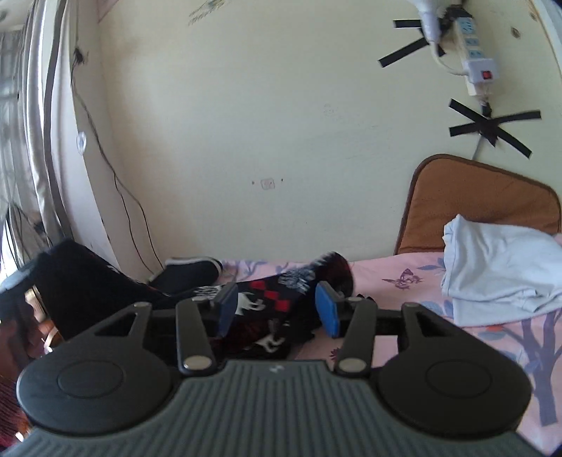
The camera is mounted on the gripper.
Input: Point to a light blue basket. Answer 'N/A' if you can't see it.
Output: N/A
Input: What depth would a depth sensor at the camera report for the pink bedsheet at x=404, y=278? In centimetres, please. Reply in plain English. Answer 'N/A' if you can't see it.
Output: Somewhere near 39.4 cm.
